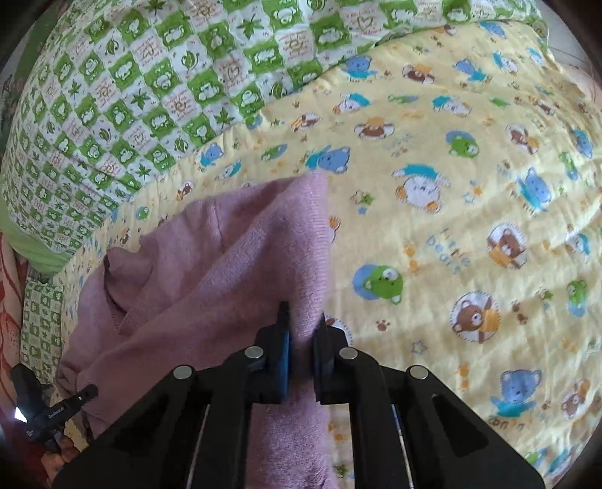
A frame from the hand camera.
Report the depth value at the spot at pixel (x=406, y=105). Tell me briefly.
Looking through the camera, the spot at pixel (x=406, y=105) is about 152 mm away.
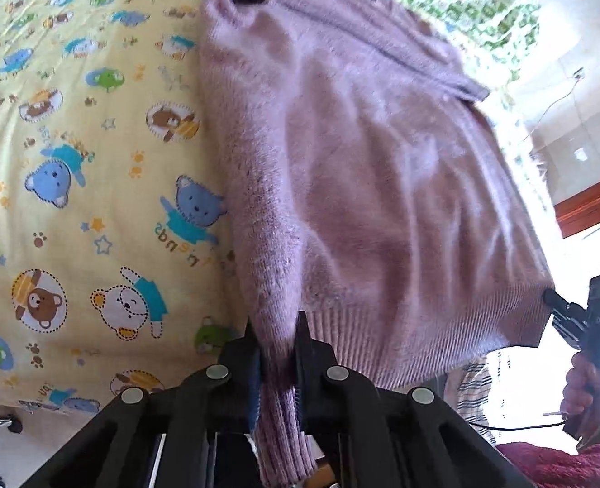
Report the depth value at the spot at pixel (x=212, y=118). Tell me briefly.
Looking through the camera, the spot at pixel (x=212, y=118) is about 144 mm away.
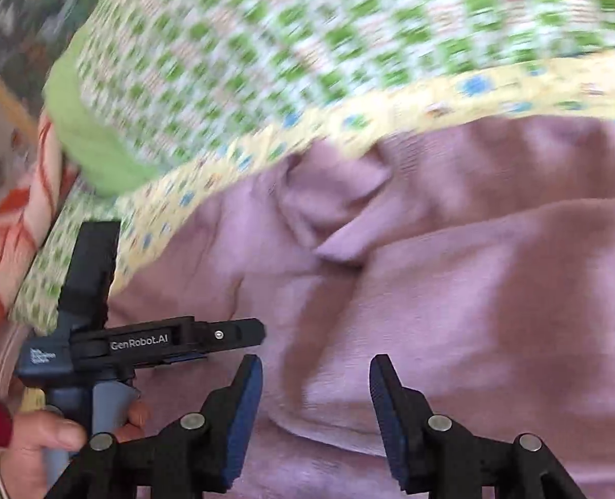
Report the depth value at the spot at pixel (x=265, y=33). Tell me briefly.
Looking through the camera, the spot at pixel (x=265, y=33) is about 308 mm away.
